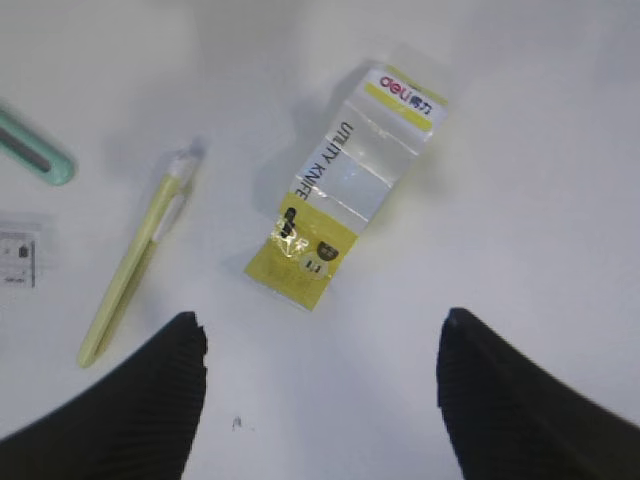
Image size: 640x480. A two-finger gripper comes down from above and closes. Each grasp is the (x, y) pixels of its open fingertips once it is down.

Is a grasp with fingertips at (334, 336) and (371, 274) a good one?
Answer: No

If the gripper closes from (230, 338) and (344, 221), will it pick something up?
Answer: No

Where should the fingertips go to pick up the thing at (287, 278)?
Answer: [[274, 303], [305, 243]]

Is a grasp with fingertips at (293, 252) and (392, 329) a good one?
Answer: No

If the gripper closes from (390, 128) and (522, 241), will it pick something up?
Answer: No

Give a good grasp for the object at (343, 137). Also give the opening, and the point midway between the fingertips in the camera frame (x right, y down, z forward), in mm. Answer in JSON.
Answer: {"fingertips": [[306, 126], [413, 200]], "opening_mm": 62, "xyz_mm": [18, -28, 232]}

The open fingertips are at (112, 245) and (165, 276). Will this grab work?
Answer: Yes

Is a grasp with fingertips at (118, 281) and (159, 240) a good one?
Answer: No

